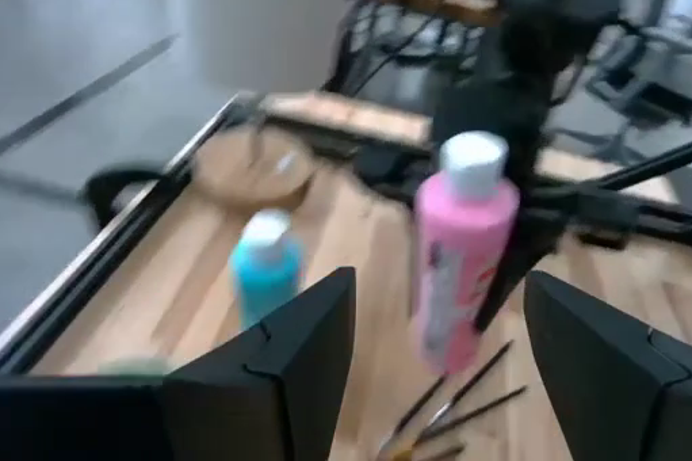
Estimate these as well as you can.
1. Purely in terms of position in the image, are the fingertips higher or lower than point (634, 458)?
higher
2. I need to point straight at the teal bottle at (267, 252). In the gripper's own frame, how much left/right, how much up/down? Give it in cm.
left by 10.4 cm and down by 6.7 cm
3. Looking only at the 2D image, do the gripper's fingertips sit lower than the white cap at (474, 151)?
yes
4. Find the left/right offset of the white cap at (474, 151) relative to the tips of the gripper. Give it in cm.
right by 2.3 cm
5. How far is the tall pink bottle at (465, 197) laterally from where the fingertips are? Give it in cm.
right by 1.9 cm
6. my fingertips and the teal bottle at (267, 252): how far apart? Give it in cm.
21.6 cm
